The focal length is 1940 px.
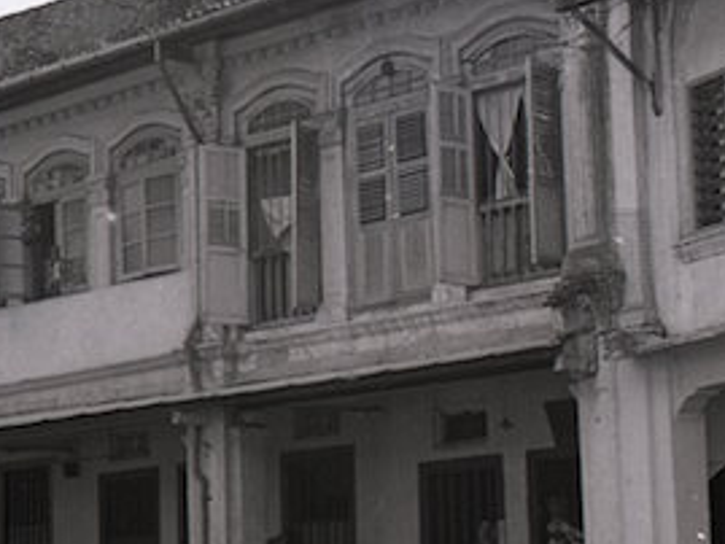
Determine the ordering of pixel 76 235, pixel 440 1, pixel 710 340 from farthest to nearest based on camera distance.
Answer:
1. pixel 76 235
2. pixel 440 1
3. pixel 710 340

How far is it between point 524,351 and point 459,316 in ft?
5.13

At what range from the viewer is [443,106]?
66.8 feet

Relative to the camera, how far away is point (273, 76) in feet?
74.2

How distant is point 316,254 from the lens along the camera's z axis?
2228cm

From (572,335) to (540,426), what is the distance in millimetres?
2484

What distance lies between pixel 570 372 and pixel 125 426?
7.33m

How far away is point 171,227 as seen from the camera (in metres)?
23.9

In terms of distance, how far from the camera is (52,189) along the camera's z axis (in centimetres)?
2570

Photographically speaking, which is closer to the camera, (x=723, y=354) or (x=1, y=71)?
(x=723, y=354)

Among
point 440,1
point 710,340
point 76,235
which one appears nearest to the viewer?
point 710,340

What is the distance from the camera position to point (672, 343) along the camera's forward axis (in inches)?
701

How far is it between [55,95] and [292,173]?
4.39m

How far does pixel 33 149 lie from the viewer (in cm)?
2578

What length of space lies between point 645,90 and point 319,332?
509cm

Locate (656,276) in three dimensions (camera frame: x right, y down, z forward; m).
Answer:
(2.76, 0.04, 18.35)

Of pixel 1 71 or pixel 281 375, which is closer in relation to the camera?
pixel 281 375

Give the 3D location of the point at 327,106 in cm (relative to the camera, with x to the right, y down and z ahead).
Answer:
(-40, -186, 2196)

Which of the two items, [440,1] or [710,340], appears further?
[440,1]

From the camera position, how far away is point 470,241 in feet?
66.3

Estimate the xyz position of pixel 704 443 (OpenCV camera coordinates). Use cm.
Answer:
(320, 160, 1818)

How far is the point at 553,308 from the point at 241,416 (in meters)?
4.83

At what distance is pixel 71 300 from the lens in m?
24.9
